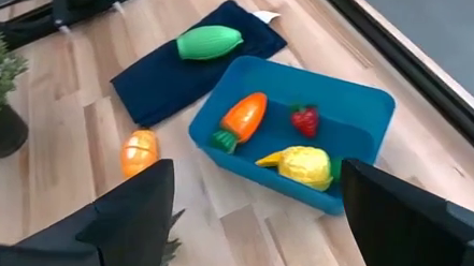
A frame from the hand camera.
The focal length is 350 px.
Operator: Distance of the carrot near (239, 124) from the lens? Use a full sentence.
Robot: The carrot near (239, 124) is at a depth of 401 mm.
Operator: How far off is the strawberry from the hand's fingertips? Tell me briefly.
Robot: Distance from the fingertips to the strawberry: 296 mm.
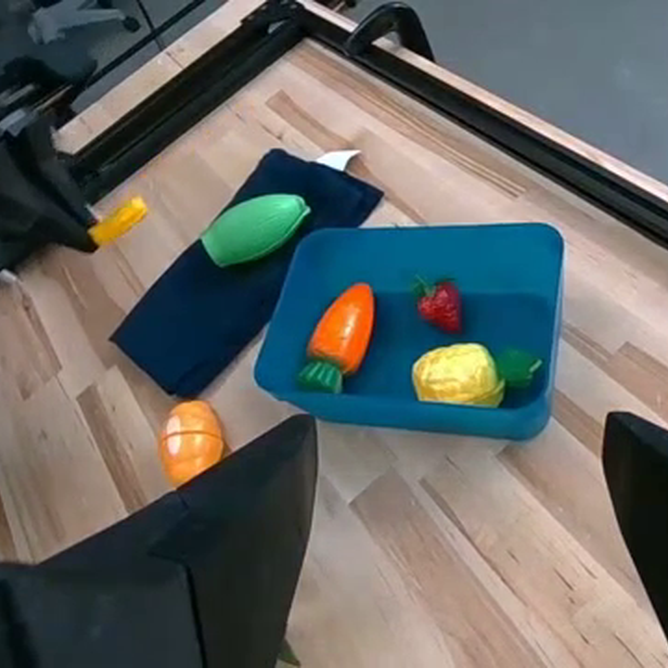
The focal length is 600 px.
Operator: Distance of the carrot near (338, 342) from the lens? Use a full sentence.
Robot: The carrot near (338, 342) is at a depth of 414 mm.
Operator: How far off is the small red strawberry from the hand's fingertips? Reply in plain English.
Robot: Distance from the fingertips to the small red strawberry: 306 mm.
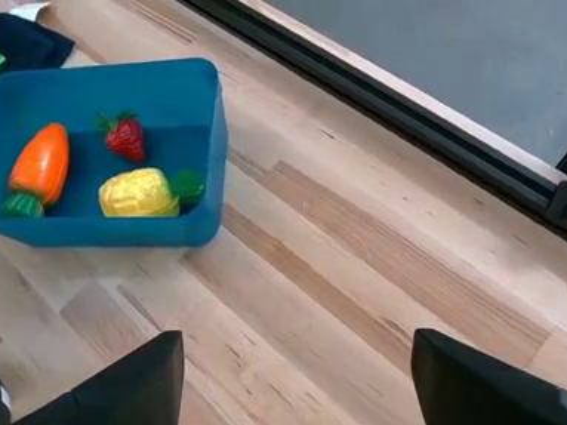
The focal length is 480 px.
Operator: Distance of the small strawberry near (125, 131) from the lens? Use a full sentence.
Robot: The small strawberry near (125, 131) is at a depth of 376 mm.
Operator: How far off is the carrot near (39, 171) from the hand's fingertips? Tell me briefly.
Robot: Distance from the fingertips to the carrot near (39, 171): 333 mm.
